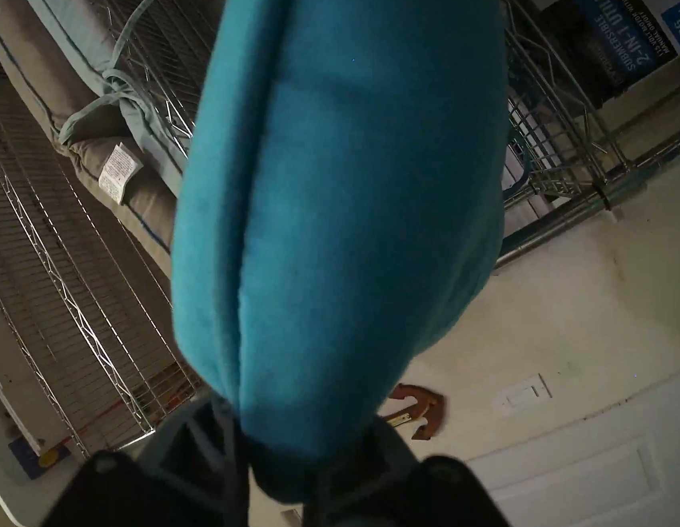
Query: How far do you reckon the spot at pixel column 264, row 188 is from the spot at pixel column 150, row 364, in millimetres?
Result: about 749 mm
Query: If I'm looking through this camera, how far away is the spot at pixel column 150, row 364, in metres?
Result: about 0.708 m
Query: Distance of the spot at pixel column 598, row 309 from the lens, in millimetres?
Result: about 840 mm
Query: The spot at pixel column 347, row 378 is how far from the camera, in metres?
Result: about 0.087 m
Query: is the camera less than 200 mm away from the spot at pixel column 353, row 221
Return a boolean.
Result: true
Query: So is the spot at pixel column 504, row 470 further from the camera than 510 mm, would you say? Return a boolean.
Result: true
